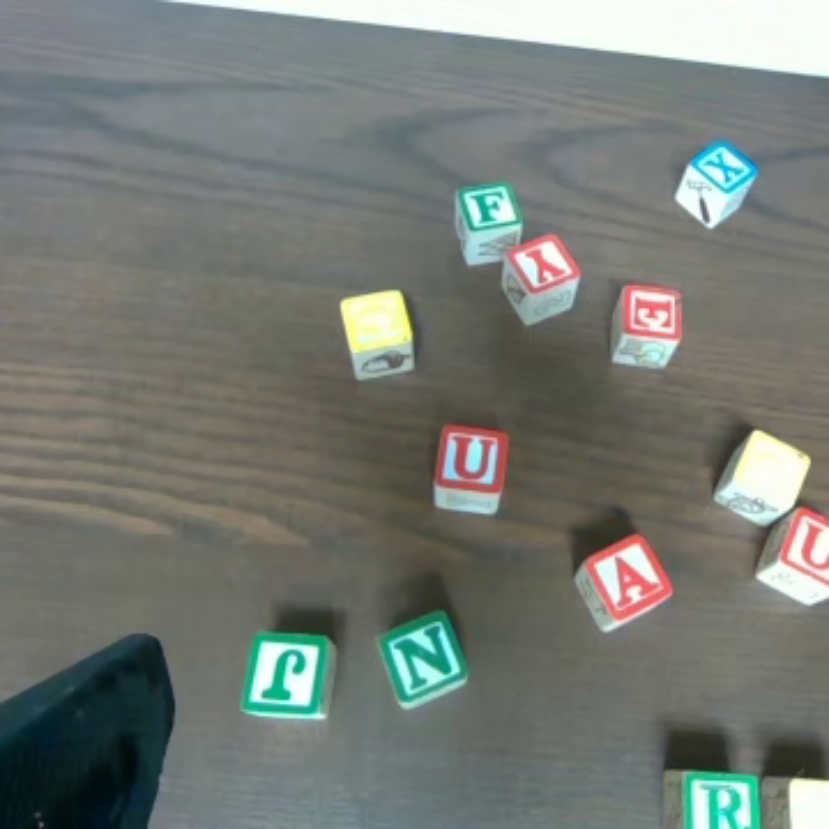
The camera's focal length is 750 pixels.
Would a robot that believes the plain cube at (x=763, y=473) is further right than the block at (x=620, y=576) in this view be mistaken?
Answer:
No.
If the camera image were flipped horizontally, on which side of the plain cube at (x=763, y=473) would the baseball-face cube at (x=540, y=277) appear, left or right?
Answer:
Right.
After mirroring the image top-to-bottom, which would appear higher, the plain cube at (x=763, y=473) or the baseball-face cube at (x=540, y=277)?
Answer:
The plain cube.
